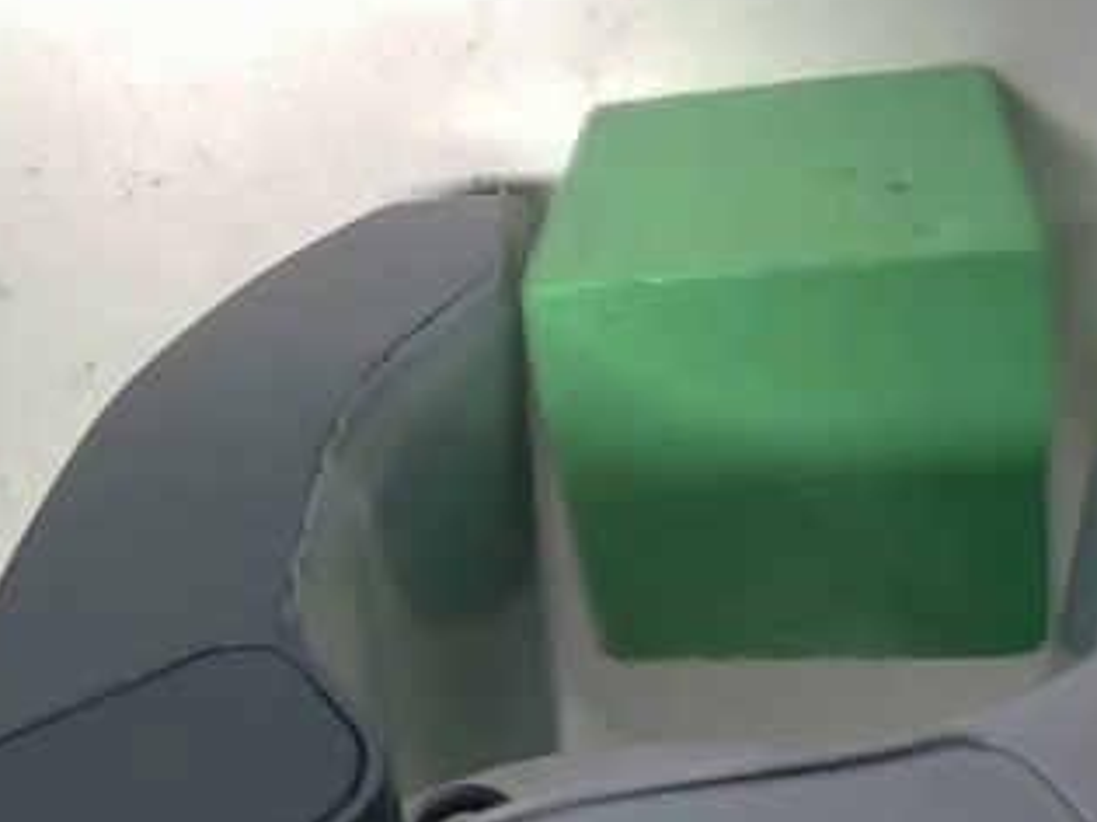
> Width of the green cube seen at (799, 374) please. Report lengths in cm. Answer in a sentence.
To fit around the green cube seen at (799, 374), the fingers should spread 3.9 cm.
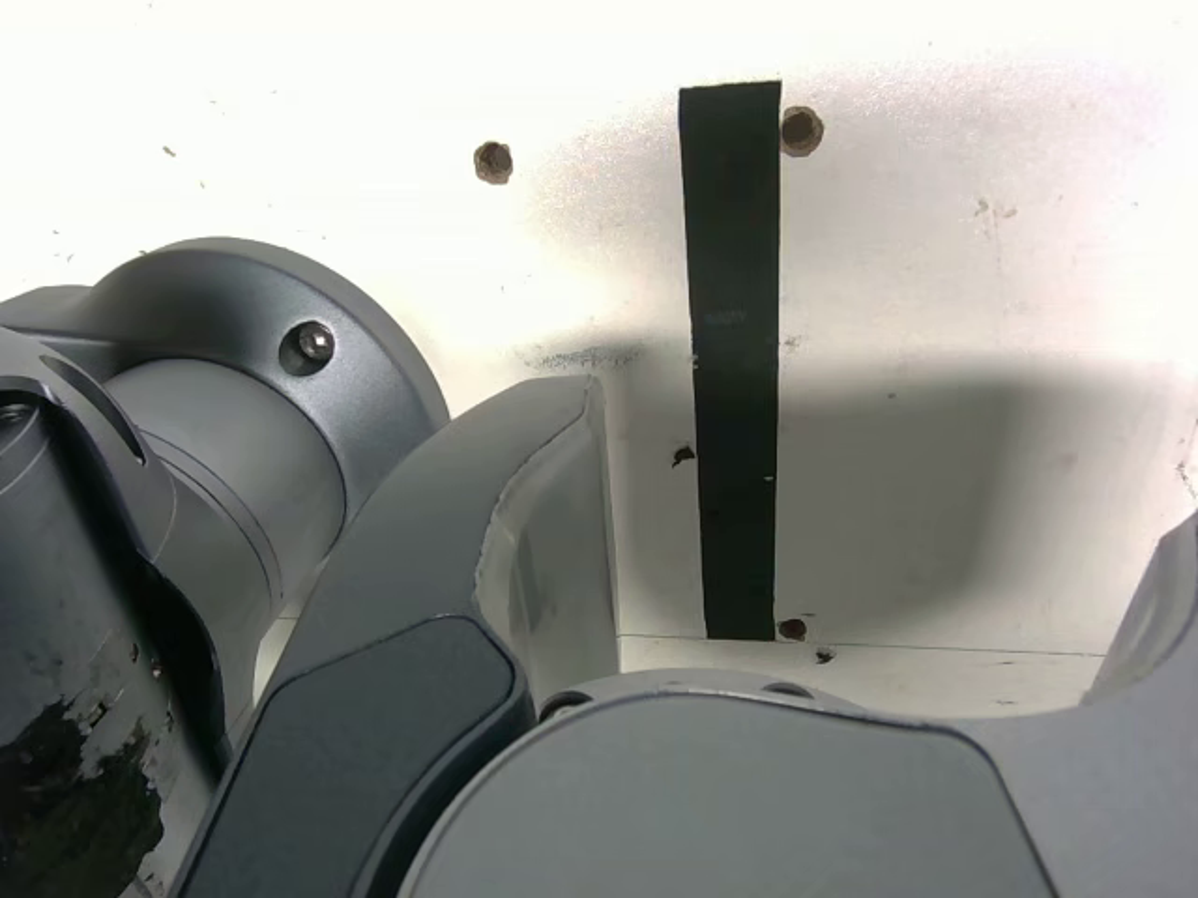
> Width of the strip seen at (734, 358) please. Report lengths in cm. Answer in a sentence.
To fit around the strip seen at (734, 358), the fingers should spread 2.0 cm.
